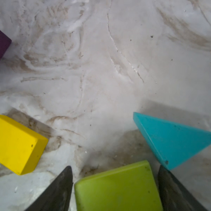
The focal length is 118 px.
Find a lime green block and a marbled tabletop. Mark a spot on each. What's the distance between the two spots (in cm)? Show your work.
Lime green block: pixel (117, 188), depth: about 8.3 cm
Marbled tabletop: pixel (132, 63), depth: about 12.8 cm
Offset across the image: about 9.7 cm
Depth offset = 12.8 - 8.3 = 4.5 cm
Distance = sqrt(offset across the image^2 + depth offset^2) = sqrt(9.7^2 + 4.5^2) = 10.7 cm
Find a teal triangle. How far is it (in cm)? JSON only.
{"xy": [172, 138], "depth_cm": 7.7}
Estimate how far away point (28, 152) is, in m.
0.100
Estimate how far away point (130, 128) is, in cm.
11.1
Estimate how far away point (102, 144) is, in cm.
10.9
